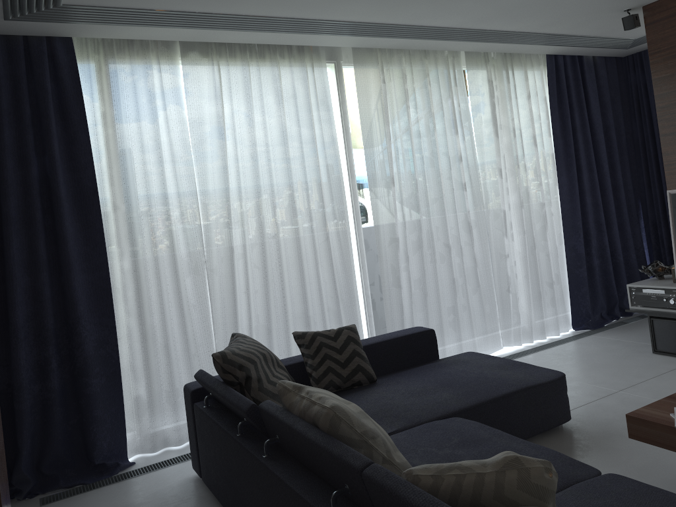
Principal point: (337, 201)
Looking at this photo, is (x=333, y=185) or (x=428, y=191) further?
(x=428, y=191)

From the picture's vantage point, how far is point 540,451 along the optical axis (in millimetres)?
2294

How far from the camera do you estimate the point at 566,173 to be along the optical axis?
5.43 meters

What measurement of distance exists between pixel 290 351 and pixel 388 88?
2.12m

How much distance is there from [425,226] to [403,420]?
2.09 metres

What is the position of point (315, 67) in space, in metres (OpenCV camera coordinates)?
(-0.16, -1.00, 4.33)

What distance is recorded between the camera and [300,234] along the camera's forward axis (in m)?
4.13

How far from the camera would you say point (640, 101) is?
5.78m

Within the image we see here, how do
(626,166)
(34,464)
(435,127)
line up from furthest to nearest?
(626,166) → (435,127) → (34,464)

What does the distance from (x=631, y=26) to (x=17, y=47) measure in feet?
13.4

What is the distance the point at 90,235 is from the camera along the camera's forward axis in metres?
3.45

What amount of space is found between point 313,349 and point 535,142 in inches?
118

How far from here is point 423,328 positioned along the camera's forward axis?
12.7ft

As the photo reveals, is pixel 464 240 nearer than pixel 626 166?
Yes

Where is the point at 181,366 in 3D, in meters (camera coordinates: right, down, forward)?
(-1.00, 1.05, 3.71)

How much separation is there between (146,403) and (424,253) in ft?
7.50

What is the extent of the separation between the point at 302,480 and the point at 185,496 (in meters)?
1.29

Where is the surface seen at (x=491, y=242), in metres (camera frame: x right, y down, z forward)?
(1.30, 0.35, 4.93)

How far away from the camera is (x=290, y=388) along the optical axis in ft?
7.35

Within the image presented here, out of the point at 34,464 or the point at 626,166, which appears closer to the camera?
the point at 34,464

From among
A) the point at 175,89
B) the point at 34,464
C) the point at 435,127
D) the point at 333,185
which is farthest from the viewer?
the point at 435,127

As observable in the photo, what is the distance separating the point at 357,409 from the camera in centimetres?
208

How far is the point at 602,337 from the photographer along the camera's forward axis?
16.4 ft
